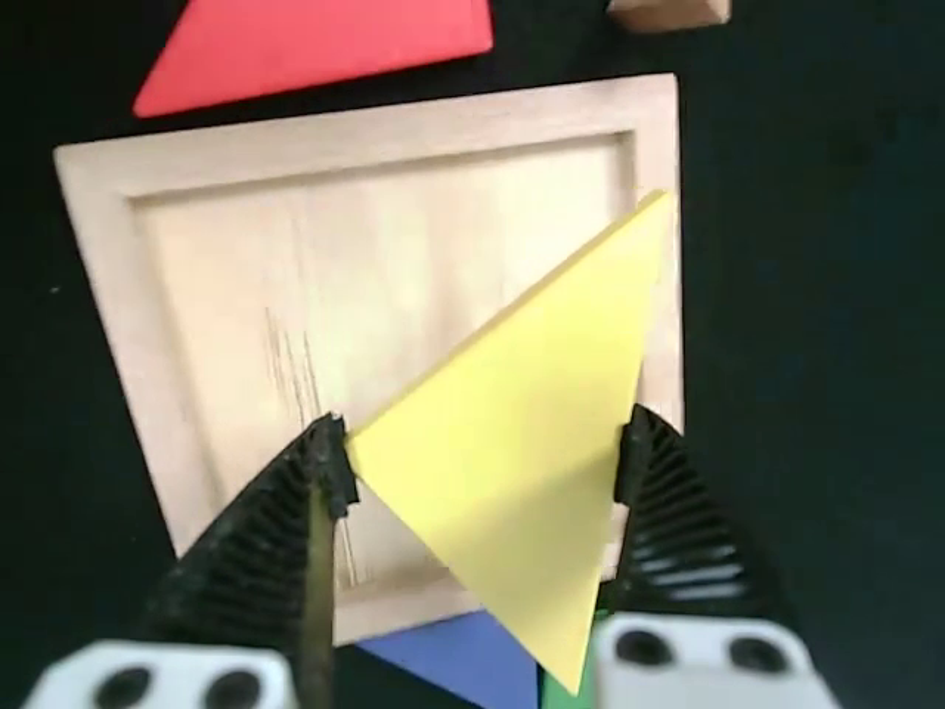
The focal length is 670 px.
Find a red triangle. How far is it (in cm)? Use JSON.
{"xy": [324, 46], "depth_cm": 12.2}
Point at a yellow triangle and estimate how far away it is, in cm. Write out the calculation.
Pixel: (517, 458)
Endpoints: (399, 397), (619, 441)
Apparent size = sqrt((619 - 399)^2 + (441 - 397)^2) = 224 px
Actual size: about 4.3 cm
Depth = focal length * actual size / apparent size = 670 * 4.3 / 224 = 12.9 cm
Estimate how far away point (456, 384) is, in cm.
12.3
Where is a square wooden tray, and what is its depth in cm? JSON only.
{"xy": [368, 294], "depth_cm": 14.5}
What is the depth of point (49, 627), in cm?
15.2
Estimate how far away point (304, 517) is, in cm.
10.0
